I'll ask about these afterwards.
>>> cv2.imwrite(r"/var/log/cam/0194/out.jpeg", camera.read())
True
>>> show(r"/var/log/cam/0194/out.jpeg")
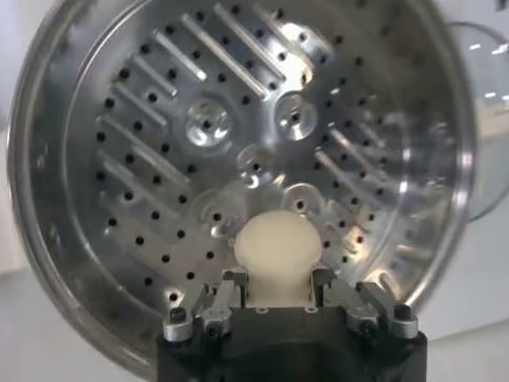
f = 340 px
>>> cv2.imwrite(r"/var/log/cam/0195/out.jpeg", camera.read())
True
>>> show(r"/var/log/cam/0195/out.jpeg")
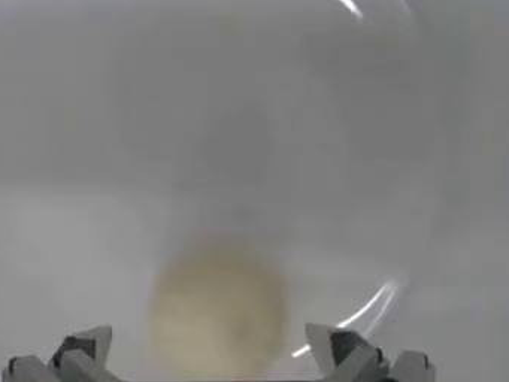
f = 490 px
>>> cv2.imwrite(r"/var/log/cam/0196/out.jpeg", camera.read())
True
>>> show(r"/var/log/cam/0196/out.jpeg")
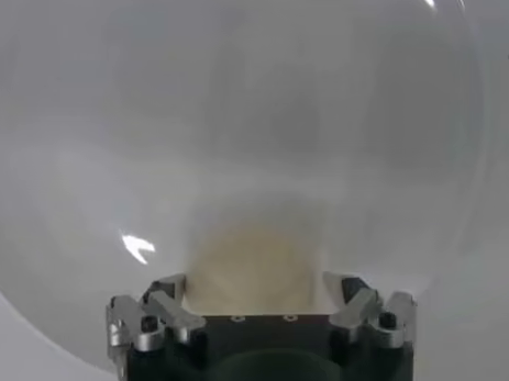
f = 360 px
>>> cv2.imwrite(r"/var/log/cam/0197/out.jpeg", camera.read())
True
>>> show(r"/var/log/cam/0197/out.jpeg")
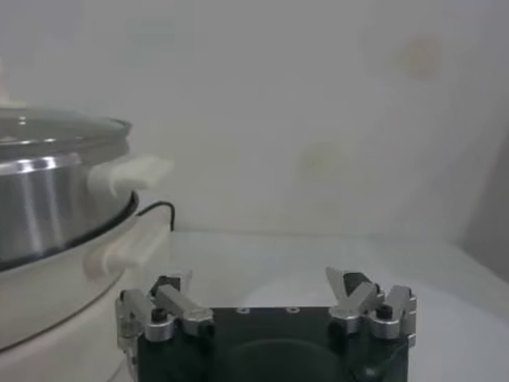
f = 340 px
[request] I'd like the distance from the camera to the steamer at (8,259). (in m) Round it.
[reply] 0.19 m
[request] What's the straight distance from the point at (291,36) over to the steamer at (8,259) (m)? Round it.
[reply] 0.53 m
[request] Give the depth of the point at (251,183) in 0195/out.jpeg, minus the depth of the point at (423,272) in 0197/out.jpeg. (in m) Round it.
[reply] -0.23 m
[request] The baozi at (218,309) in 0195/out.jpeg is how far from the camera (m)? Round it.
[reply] 0.30 m
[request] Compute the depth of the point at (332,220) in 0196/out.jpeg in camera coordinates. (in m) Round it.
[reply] 0.24 m
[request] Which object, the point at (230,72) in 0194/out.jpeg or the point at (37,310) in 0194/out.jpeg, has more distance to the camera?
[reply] the point at (37,310) in 0194/out.jpeg
